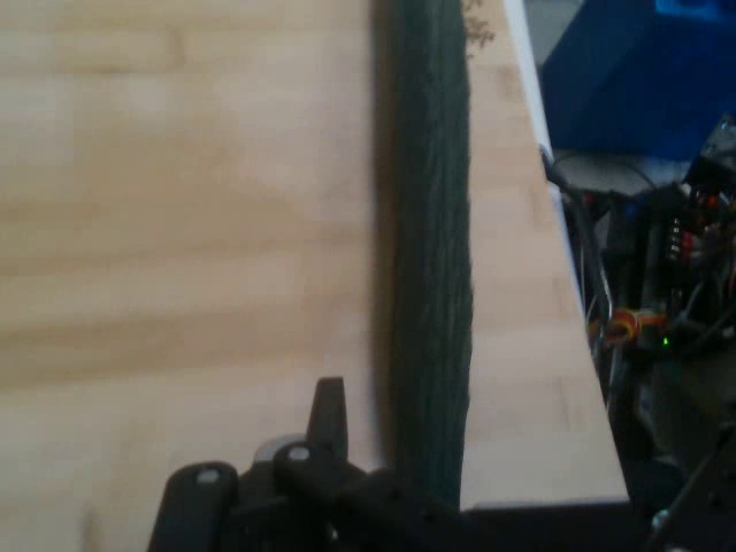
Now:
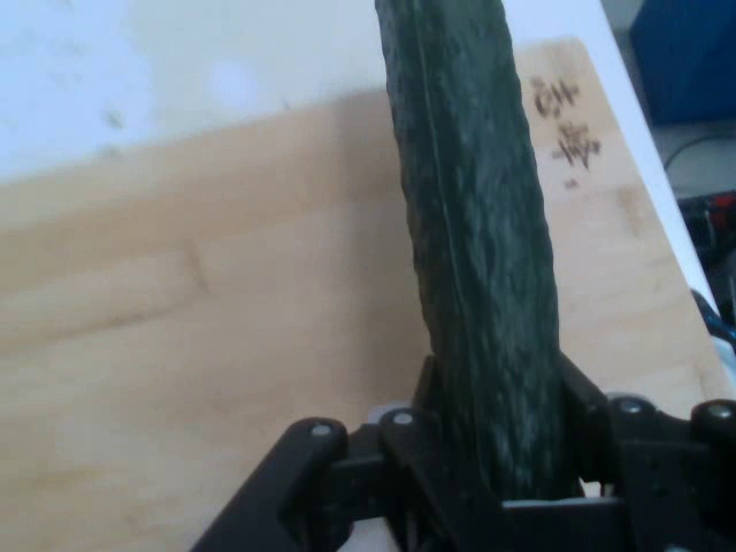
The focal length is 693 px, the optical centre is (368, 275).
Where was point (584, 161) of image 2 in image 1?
[481, 43]
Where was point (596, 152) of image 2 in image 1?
[490, 40]
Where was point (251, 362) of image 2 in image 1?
[210, 122]
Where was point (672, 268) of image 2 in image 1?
[527, 125]
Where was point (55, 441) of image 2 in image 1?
[46, 143]
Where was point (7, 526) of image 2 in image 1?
out of view
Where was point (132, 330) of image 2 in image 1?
[120, 80]
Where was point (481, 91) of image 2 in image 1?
out of view
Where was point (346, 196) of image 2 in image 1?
[303, 25]
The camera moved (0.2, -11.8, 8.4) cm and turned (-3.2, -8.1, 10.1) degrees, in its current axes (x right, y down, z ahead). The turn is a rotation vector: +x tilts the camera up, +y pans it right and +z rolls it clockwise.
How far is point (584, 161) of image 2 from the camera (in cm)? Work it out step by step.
Match in image 1: (481, 43)
Lens distortion: small
Corrected for the turn = (481, 43) rotated by (3.2, 8.1, -10.1) degrees = (539, -35)
Disparity in y = -35 - 161 = -196 px
Pixels from centre = -35 - 275 = -310 px
Depth = (focal length × move down - pixels from centre × move ahead) / disparity = (693 × (-11.8) - (-310) × 8.4) / (-196) = (-8177.4 - (-2604)) / (-196) = -5573.4 / (-196) = 28.4 cm
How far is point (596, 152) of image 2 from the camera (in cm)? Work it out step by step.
Match in image 1: (490, 40)
Lens distortion: small
Corrected for the turn = (490, 40) rotated by (3.2, 8.1, -10.1) degrees = (548, -40)
Disparity in y = -40 - 152 = -192 px
Pixels from centre = -40 - 275 = -315 px
Depth = (focal length × move down - pixels from centre × move ahead) / disparity = (693 × (-11.8) - (-315) × 8.4) / (-192) = (-8177.4 - (-2646)) / (-192) = -5531.4 / (-192) = 28.8 cm
